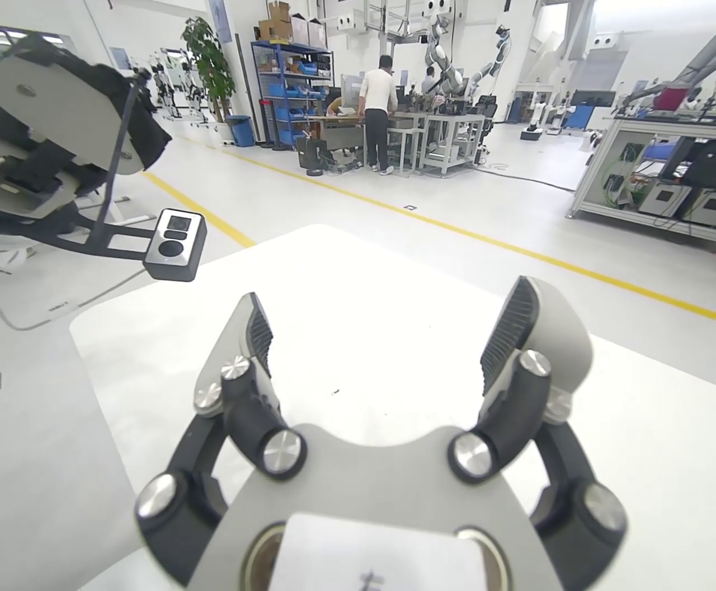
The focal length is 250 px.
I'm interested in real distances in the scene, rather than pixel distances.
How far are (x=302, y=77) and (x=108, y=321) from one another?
5317mm

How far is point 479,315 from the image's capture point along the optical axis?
1.667ft

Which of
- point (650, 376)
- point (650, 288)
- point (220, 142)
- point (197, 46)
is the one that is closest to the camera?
point (650, 376)

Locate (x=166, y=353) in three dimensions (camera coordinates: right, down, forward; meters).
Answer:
(-0.346, 0.125, 0.405)

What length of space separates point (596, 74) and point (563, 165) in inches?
84.74

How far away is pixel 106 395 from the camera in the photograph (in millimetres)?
345

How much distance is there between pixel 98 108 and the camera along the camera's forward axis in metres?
0.136

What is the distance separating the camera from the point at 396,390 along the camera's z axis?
1.217 feet

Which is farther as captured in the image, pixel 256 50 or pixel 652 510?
pixel 256 50

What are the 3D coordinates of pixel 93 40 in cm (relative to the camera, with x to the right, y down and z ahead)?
(-505.8, -417.2, 432.7)

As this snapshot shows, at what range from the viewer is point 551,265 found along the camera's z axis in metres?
1.987

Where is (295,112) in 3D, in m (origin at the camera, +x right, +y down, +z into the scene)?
(-1.507, -2.937, 4.461)

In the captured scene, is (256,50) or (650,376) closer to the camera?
(650,376)

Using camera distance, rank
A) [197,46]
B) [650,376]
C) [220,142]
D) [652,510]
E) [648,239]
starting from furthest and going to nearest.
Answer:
1. [220,142]
2. [197,46]
3. [648,239]
4. [650,376]
5. [652,510]

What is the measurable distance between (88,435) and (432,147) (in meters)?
4.416

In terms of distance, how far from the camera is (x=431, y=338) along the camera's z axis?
45.6 cm

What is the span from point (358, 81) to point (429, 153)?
155.4cm

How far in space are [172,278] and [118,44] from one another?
24.931 ft

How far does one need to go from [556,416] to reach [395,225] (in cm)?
246.6

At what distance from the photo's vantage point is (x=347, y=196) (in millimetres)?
3083

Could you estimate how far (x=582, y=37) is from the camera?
4630 millimetres

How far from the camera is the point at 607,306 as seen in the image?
63.22 inches

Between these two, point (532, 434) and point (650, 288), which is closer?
point (532, 434)
